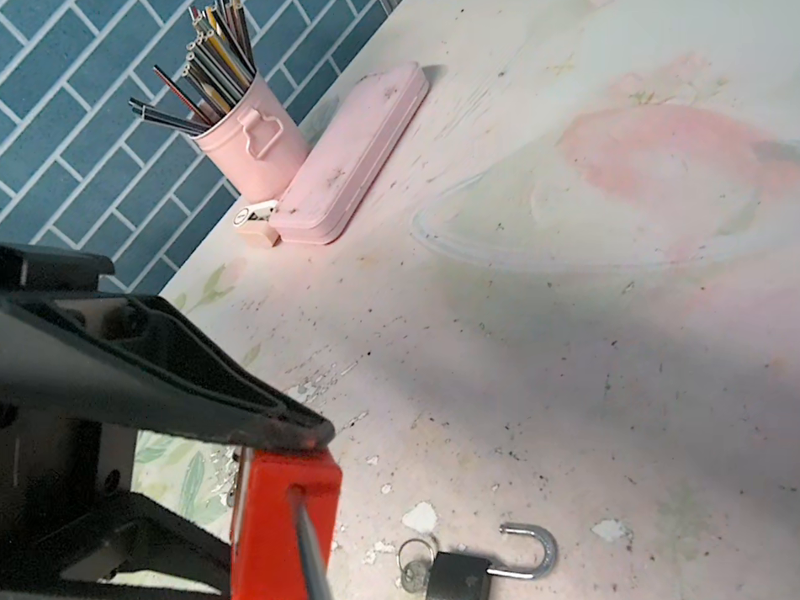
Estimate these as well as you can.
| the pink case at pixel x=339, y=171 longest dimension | 20.8 cm |
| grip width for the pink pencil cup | 8.5 cm |
